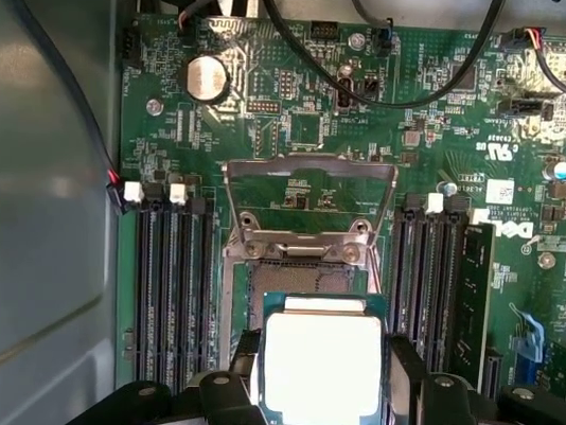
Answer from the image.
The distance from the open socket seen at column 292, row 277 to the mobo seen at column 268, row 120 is 7.6 cm.
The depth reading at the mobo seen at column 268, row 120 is 20.0 cm.
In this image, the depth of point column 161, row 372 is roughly 20.7 cm.
